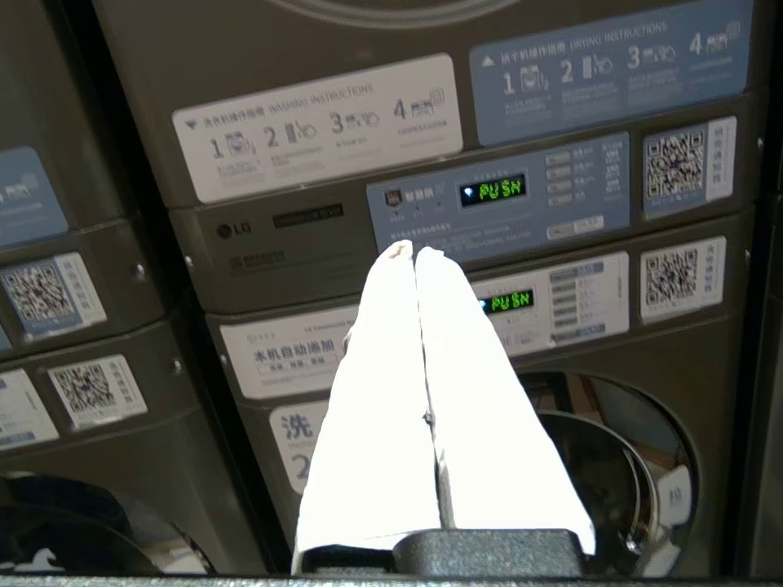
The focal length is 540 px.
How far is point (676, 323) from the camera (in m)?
0.650
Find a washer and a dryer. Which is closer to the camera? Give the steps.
Washer: pixel (602, 320), depth ≈ 63.5 cm
Dryer: pixel (427, 121), depth ≈ 53.4 cm
Compare the depths: 53.4 < 63.5
Answer: dryer
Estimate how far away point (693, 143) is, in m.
0.562
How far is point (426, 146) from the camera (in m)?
0.544
